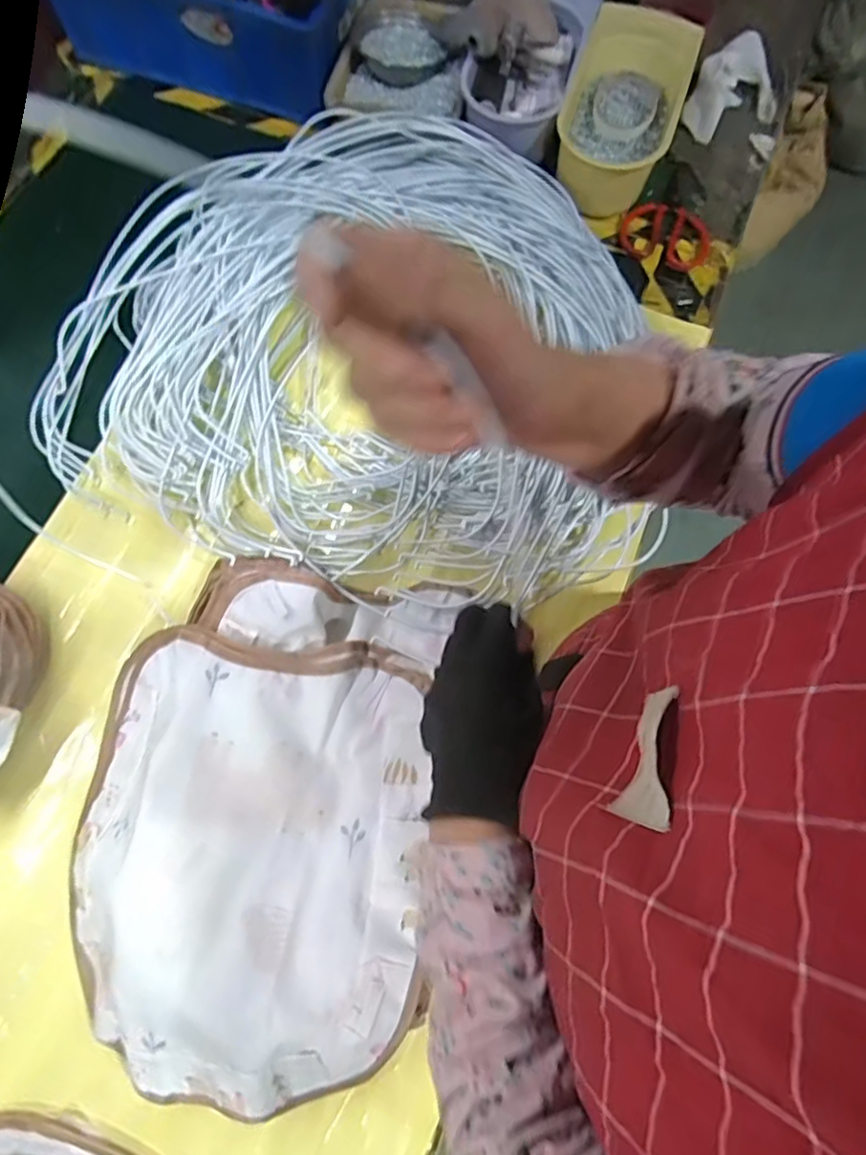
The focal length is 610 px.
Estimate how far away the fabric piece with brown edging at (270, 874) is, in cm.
54.0
